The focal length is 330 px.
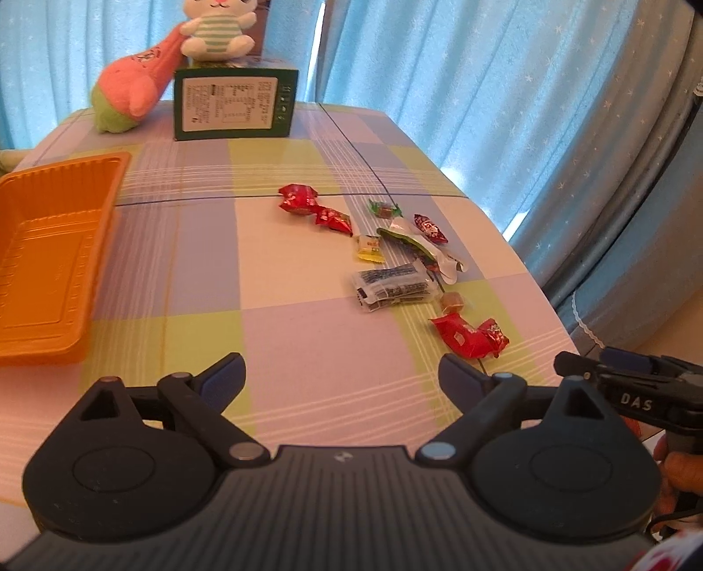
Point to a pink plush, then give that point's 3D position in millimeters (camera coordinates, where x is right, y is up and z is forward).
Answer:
(131, 88), at (-364, 325, 406)

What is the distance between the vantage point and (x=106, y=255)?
0.29 metres

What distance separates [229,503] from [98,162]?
0.41 m

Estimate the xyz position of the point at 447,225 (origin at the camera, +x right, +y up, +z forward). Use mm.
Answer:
(153, 76, 461)

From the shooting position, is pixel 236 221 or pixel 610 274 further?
pixel 610 274

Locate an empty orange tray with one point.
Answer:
[52,250]

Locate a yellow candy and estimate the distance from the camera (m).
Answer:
(369, 247), 0.372 m

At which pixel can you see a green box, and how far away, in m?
(234, 102), 0.461 m

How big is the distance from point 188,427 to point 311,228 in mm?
335

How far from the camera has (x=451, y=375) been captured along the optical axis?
0.12 meters

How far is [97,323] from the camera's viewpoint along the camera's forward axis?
23.8 cm

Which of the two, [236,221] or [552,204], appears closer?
[236,221]

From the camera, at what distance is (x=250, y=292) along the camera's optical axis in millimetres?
306

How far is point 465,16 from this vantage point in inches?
23.49

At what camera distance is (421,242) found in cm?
38.2

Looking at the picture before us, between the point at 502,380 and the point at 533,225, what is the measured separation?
1272 mm

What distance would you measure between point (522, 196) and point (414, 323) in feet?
2.84

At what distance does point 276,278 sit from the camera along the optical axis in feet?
1.07

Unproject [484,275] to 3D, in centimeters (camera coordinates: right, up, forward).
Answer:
(18.6, 0.2, 40.3)

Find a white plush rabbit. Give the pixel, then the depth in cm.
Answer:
(218, 31), 38.0 cm

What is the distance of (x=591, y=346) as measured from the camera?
98.4 centimetres

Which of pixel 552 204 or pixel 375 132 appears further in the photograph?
pixel 552 204
